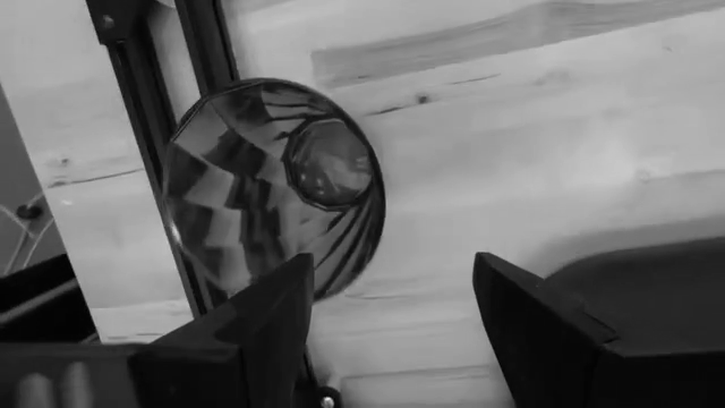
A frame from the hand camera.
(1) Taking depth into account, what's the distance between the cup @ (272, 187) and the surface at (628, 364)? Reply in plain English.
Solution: The real-world distance between the cup @ (272, 187) and the surface at (628, 364) is approximately 21.1 centimetres.
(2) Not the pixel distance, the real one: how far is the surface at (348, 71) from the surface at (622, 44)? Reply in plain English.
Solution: Measured in 3D, the distance from the surface at (348, 71) to the surface at (622, 44) is 15.0 centimetres.
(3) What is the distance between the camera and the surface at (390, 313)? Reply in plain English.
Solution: The surface at (390, 313) sits 25.5 centimetres from the camera.
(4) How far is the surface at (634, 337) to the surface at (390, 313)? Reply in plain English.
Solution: The distance separating the surface at (634, 337) and the surface at (390, 313) is roughly 20.4 centimetres.
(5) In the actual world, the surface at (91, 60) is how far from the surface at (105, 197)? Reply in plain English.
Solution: Taking depth into account, the surface at (91, 60) and the surface at (105, 197) are 8.9 centimetres apart.
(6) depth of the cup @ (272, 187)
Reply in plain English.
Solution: The cup @ (272, 187) has a depth from the camera of 23.7 centimetres.
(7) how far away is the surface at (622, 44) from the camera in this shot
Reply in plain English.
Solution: From the lens, the surface at (622, 44) is about 19.4 centimetres away.
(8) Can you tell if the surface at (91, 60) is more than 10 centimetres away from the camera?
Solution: yes
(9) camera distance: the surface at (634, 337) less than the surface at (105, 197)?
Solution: yes
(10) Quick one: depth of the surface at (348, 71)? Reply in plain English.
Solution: The camera is separated from the surface at (348, 71) by 21.9 centimetres.
